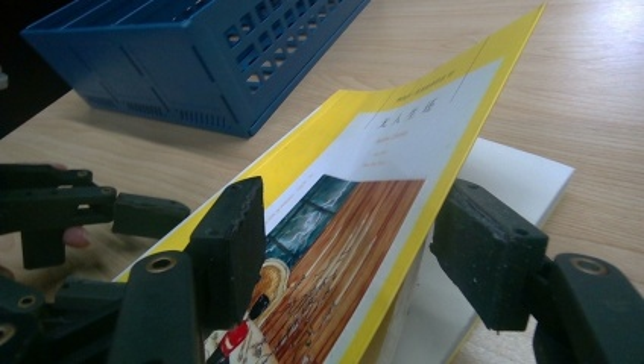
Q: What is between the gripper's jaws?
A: A book's lifted cover
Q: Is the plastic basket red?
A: No, it's blue
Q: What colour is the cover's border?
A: Yellow
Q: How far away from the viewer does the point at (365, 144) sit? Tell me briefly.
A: The range from the camera to the point at (365, 144) is 17.6 cm.
